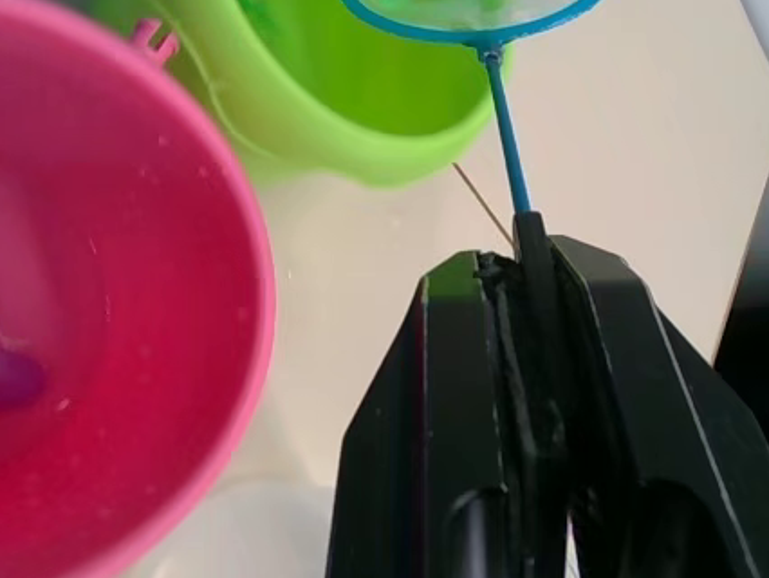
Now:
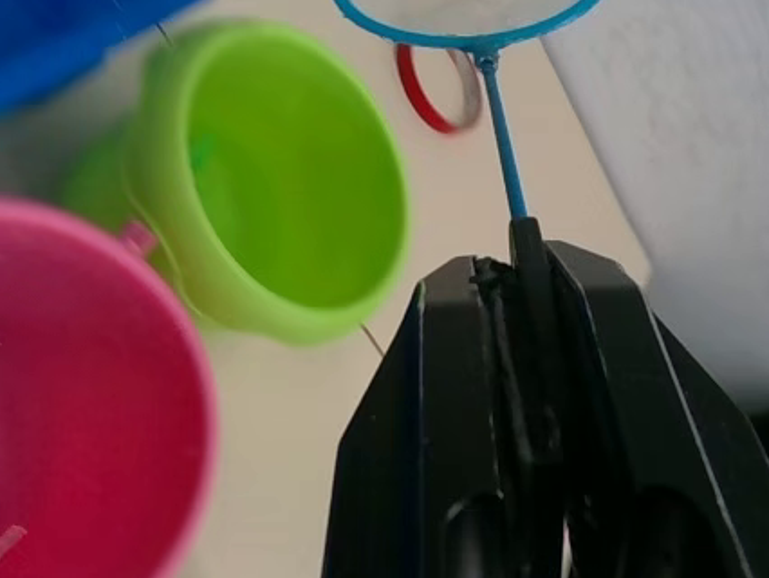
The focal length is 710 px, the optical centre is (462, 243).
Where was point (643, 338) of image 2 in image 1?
on the gripper
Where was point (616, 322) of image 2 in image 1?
on the gripper
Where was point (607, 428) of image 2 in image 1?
on the gripper
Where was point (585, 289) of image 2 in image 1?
on the gripper
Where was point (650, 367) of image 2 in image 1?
on the gripper
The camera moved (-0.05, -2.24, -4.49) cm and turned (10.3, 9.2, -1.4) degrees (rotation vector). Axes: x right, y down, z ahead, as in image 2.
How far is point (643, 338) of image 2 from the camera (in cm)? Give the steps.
Match in image 1: it moves with the camera, so can't triangulate
Depth by eye ≈ 6.8 cm
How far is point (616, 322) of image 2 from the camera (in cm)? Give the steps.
Match in image 1: it moves with the camera, so can't triangulate
Depth by eye ≈ 7.0 cm
